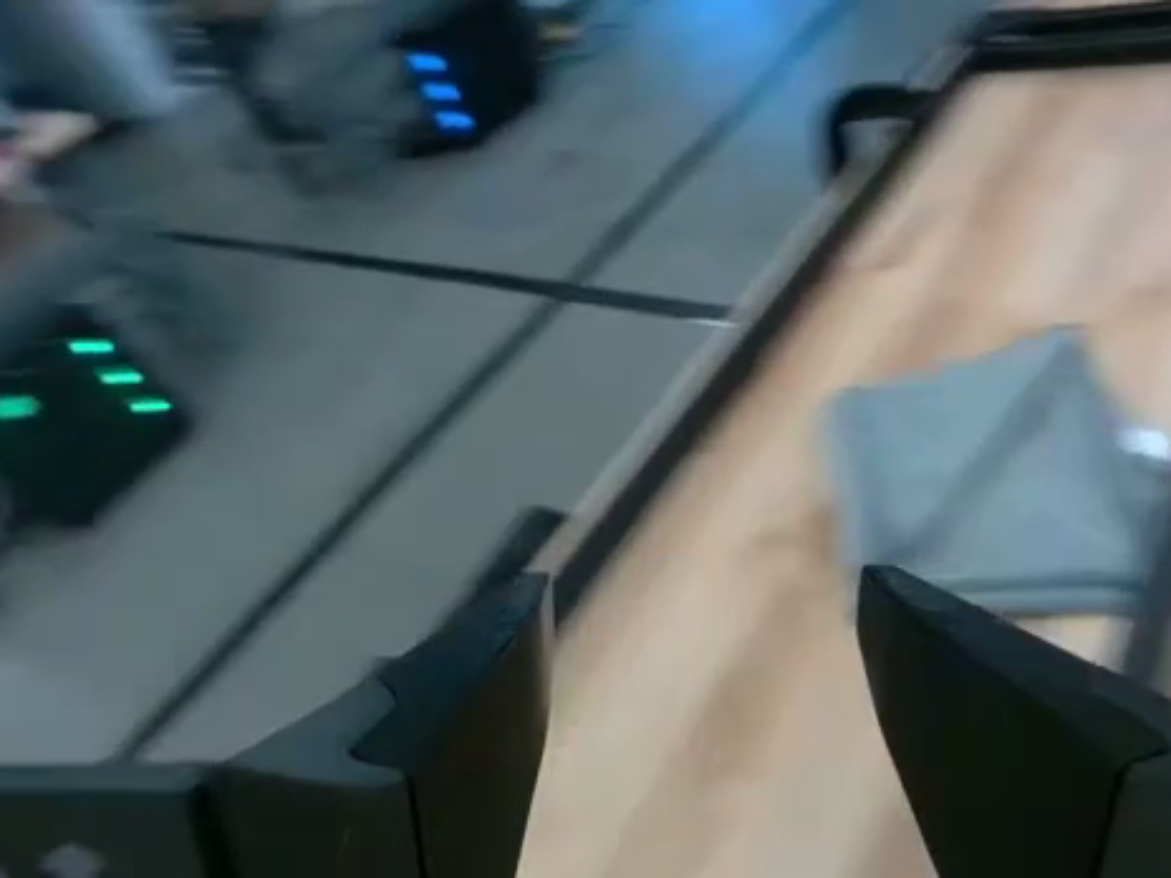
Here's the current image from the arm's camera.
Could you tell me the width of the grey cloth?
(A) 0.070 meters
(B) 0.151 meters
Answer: B
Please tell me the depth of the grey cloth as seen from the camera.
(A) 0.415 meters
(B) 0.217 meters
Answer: A
